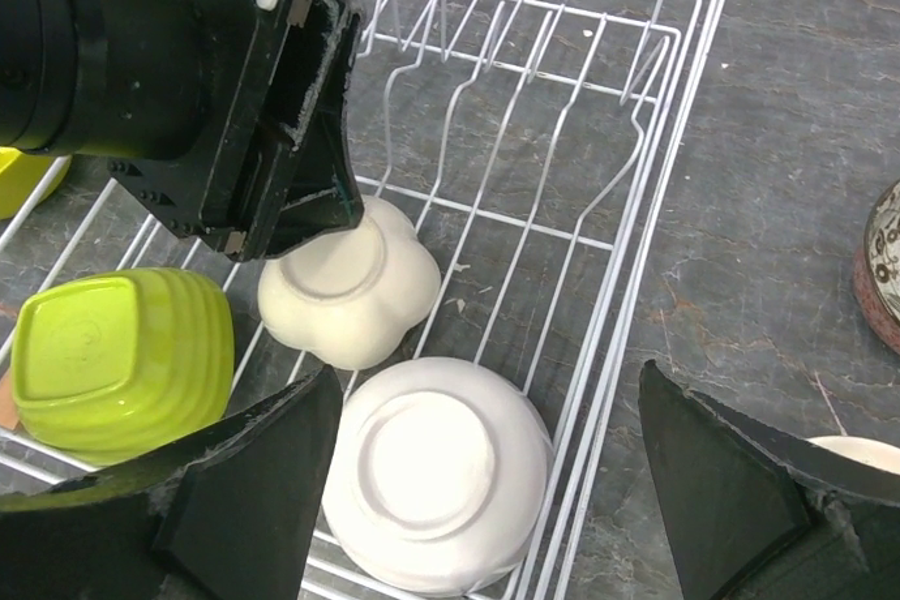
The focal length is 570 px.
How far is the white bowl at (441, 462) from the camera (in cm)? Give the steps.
True span ≈ 9.7 cm
Edge pixels: (411, 590), (464, 361)
Apparent span = sqrt((464 - 411)^2 + (590 - 361)^2) = 235 px
Distance = focal length * true span / apparent span = 570 * 9.7 / 235 = 23.5 cm
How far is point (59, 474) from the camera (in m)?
0.31
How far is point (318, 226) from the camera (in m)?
0.25
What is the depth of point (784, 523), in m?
0.07
